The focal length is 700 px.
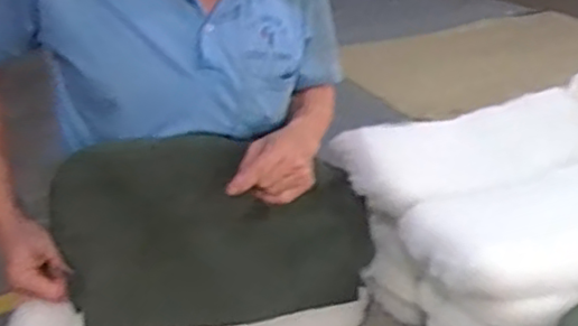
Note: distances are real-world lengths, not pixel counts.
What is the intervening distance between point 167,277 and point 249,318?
0.14 m

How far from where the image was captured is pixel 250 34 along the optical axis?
977 millimetres

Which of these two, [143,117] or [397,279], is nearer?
[143,117]

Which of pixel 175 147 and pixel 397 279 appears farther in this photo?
pixel 397 279

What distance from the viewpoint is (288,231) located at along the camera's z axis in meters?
1.03

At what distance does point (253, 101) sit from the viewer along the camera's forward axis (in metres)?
0.98

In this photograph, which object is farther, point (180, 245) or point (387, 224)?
point (387, 224)

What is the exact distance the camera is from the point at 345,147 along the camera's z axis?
1067 millimetres

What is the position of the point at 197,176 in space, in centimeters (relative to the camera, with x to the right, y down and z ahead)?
(-11.6, 1.6, 97.2)

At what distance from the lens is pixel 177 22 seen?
0.95 metres

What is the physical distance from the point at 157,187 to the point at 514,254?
0.47 meters

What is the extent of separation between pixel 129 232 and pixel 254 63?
27.2 cm

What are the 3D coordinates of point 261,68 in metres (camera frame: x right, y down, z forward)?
(-0.035, -0.132, 0.988)

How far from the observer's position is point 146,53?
96.3 cm

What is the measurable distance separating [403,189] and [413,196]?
1.8 cm

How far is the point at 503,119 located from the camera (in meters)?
1.16

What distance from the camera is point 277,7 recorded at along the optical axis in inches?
39.85

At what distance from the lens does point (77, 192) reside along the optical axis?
0.93 meters

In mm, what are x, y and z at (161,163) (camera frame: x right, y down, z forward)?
(-160, -2, 964)

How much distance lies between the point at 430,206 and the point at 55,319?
481 millimetres

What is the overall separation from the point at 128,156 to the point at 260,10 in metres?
0.26
